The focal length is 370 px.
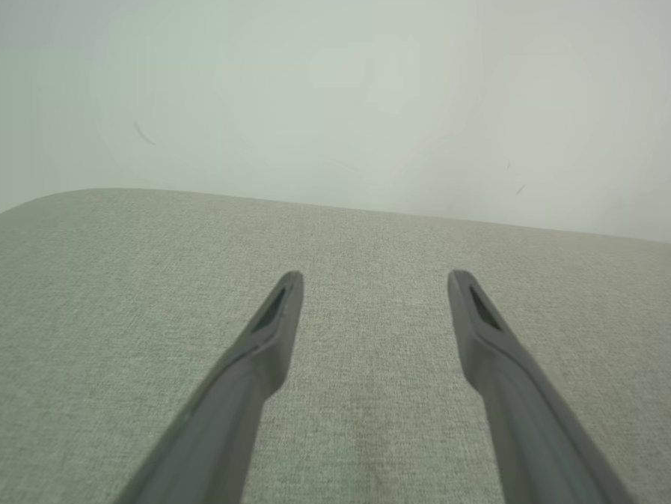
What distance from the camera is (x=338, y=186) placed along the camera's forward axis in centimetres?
54.2

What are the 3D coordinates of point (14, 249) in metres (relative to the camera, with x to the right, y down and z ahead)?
(-0.235, -0.001, 0.278)

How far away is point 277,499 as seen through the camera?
135mm

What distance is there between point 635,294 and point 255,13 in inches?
19.90

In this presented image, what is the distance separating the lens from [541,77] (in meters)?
0.466

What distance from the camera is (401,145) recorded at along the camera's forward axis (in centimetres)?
51.4

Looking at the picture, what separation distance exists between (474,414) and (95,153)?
586 mm

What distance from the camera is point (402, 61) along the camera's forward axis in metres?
0.469

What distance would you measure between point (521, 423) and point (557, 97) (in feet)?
1.815

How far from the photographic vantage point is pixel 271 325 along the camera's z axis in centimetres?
8.6

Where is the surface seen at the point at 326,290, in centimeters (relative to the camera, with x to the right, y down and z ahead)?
(-0.6, 2.6, 24.2)

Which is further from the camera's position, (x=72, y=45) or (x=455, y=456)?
(x=72, y=45)

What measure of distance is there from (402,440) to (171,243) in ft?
0.736

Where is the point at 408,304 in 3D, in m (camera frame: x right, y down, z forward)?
(0.048, 0.035, 0.233)

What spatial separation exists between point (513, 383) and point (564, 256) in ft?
1.035

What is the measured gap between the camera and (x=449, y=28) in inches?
17.72

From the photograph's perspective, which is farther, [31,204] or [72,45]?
[72,45]

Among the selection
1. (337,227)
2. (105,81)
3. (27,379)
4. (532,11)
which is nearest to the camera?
(27,379)

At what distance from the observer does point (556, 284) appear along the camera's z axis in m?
0.270

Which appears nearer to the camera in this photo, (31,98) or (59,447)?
(59,447)

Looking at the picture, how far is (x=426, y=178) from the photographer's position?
1.747 feet

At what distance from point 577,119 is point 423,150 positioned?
0.224m

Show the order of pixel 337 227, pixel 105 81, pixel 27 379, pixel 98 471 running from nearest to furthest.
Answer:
pixel 98 471
pixel 27 379
pixel 337 227
pixel 105 81
